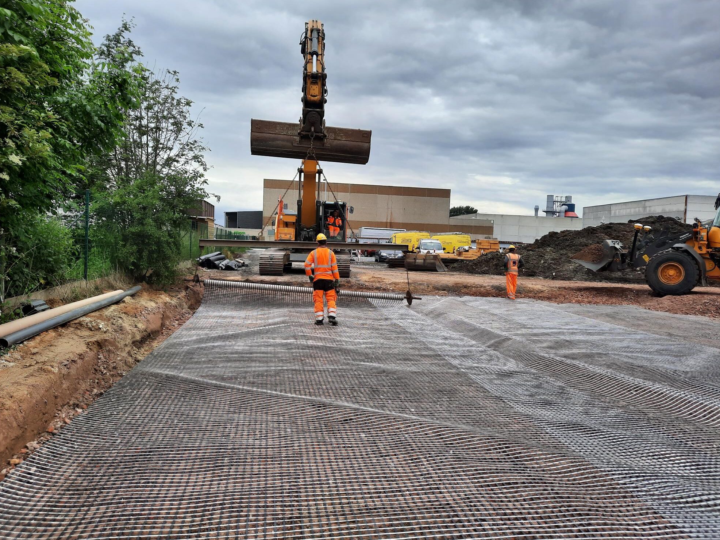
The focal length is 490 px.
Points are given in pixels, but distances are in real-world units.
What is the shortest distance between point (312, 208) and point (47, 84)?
10855mm

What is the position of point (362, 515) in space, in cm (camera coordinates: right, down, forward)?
(1, 119, 237)

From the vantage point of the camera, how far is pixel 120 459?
2.92m

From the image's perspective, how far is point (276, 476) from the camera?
2697mm

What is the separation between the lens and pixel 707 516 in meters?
2.46

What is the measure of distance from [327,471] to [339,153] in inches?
434

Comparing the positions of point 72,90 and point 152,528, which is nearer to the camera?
point 152,528

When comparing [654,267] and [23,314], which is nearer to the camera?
[23,314]

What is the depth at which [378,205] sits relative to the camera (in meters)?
65.9

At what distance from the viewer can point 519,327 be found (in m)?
7.90

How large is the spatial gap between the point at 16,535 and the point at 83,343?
10.7 feet

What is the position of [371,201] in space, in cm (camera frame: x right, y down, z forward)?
(153, -921, 6581)

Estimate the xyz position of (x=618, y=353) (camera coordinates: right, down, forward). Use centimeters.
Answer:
(319, 103, 601)

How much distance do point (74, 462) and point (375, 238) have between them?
144ft

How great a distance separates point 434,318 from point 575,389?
14.0 feet

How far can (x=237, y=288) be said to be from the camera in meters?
9.69

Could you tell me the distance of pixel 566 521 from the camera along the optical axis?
7.74 ft

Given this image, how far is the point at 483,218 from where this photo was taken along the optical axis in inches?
2535

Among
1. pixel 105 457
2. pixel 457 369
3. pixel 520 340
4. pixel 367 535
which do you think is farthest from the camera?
pixel 520 340

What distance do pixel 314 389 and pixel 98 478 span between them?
186cm

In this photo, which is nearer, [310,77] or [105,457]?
[105,457]

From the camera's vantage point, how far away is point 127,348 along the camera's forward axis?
608 centimetres

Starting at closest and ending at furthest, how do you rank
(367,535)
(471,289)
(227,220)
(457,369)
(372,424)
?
(367,535), (372,424), (457,369), (471,289), (227,220)
